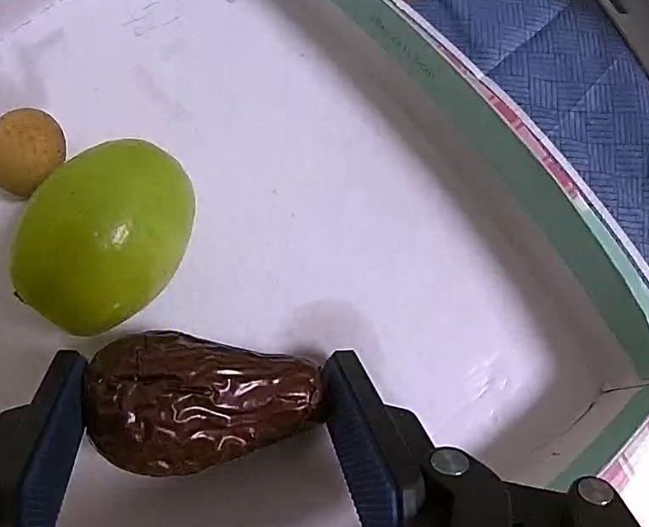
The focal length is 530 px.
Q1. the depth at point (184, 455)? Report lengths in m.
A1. 0.100

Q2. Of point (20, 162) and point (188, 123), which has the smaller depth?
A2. point (20, 162)

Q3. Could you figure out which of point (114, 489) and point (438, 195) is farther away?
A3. point (438, 195)

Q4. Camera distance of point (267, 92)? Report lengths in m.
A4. 0.156

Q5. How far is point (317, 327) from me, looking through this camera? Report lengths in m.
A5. 0.137

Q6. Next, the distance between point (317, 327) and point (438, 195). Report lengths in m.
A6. 0.052

